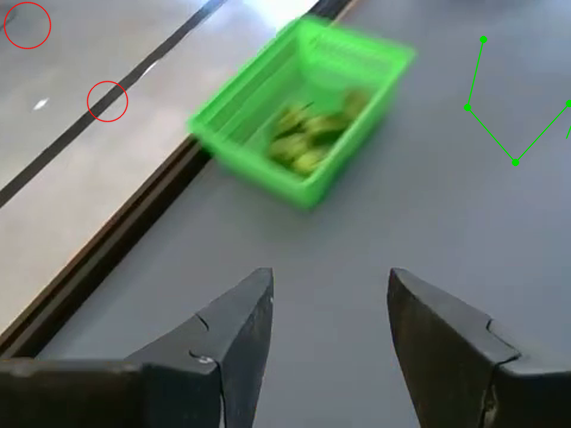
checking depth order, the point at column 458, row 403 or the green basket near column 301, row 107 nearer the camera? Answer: point at column 458, row 403
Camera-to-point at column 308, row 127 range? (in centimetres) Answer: 31.9
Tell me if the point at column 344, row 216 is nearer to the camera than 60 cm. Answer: yes
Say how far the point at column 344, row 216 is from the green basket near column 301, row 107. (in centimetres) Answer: 10.2
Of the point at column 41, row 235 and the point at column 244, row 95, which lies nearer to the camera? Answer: point at column 244, row 95
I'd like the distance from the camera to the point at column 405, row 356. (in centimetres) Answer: 9.1
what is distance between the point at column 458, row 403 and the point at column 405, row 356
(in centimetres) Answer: 2.3
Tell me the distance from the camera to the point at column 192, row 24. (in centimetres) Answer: 199.4
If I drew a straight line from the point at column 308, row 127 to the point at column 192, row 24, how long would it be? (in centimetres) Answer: 196.7
